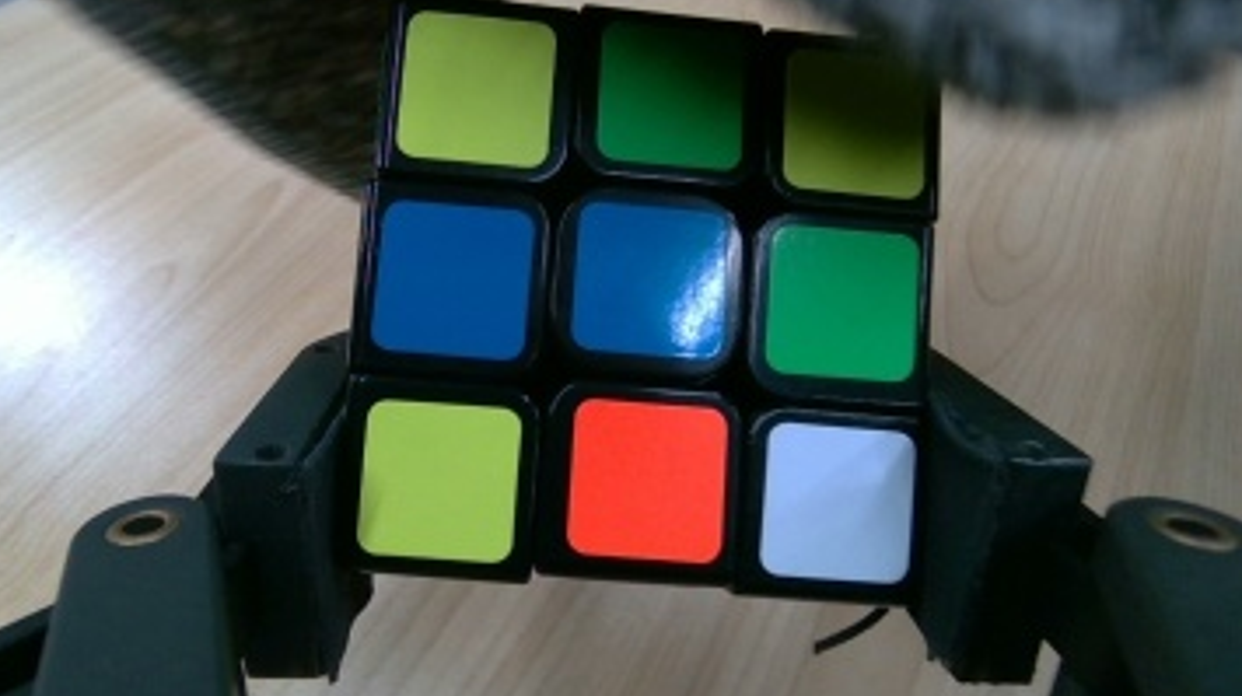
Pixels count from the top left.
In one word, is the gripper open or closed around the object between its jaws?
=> Closed
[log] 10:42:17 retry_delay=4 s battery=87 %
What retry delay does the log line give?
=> The log line gives a retry delay of 4 s.
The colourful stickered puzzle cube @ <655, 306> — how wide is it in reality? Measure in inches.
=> 2.5 inches.
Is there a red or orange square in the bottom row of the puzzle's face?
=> Yes, in the middle of that row.
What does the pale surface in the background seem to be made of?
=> It seems to be made of light-coloured wood or a wood-look laminate.
